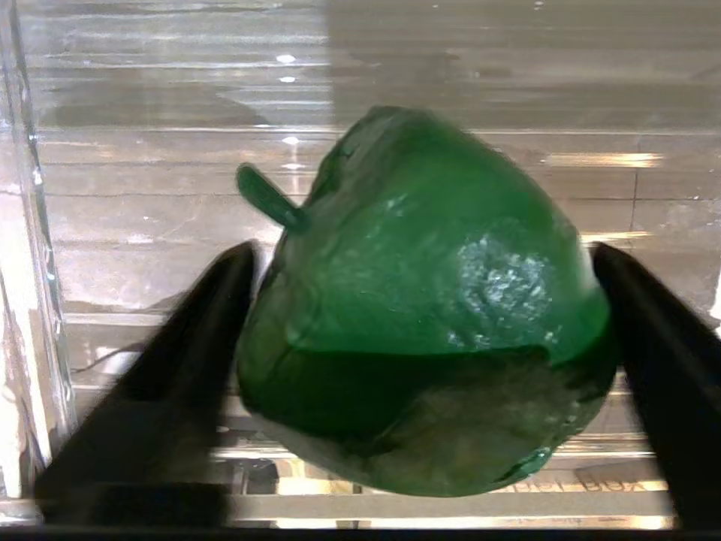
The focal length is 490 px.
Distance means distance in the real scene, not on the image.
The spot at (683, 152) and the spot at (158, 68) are 228 mm apart.
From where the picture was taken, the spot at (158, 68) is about 210 mm away.
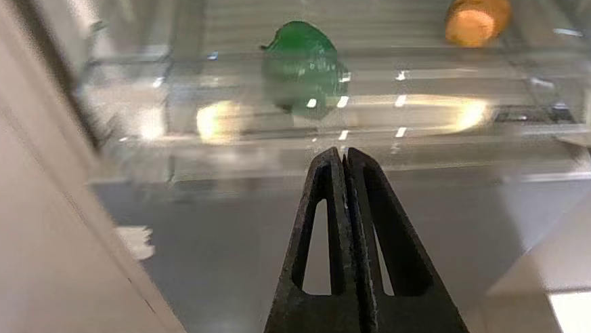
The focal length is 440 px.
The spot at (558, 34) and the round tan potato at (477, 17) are 85 mm apart.
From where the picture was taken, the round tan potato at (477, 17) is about 483 mm away.
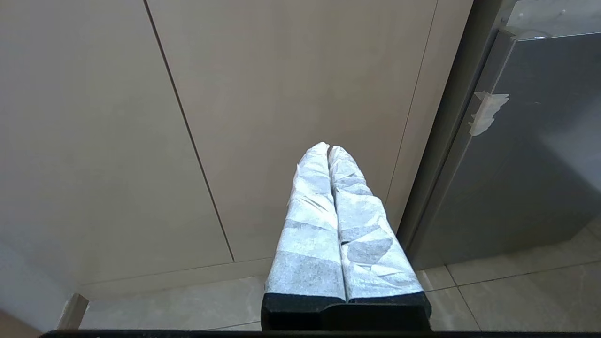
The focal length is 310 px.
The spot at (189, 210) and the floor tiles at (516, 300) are 1065 mm apart.
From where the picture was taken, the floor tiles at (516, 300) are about 995 mm away.
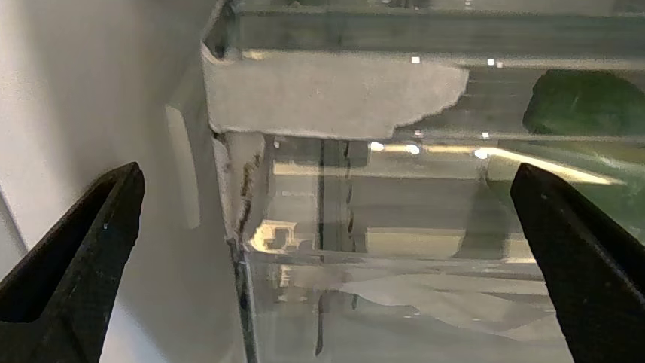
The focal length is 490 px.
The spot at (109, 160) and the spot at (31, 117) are 25 mm apart.
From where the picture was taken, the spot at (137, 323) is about 144 mm away.
